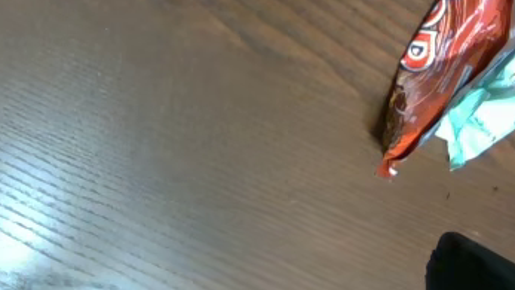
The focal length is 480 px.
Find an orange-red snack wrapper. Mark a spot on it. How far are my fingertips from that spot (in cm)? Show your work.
Where the fingertips would meet: pixel (191, 260), depth ≈ 9.5 cm
Orange-red snack wrapper: pixel (468, 33), depth ≈ 31.0 cm
Ahead = object depth - fingertip depth = 31.0 - 9.5 = 21.5 cm
Right of the fingertips ≈ 17.7 cm
Down from the fingertips ≈ -7.0 cm
Straight-line distance = √(ahead² + right² + down²) = √(21.5² + 17.7² + (-7.0)²) = 28.7 cm
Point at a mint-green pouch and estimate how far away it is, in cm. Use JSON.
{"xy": [491, 107], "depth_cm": 30.1}
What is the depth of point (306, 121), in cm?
33.1
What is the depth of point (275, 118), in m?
0.33
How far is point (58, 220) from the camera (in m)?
0.32
